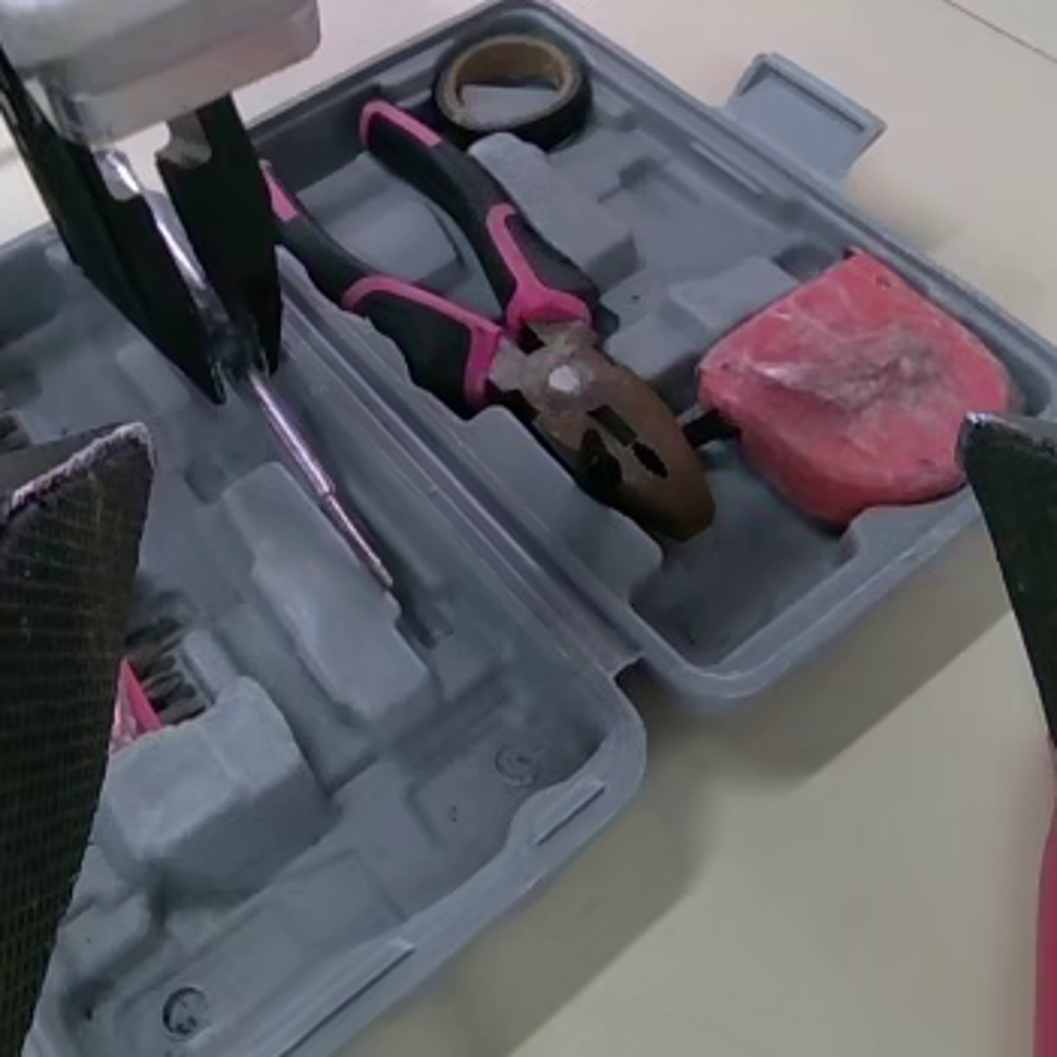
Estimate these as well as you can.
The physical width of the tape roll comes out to 43 millimetres.
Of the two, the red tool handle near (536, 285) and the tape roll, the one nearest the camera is the red tool handle.
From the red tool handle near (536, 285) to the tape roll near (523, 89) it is 87 millimetres.
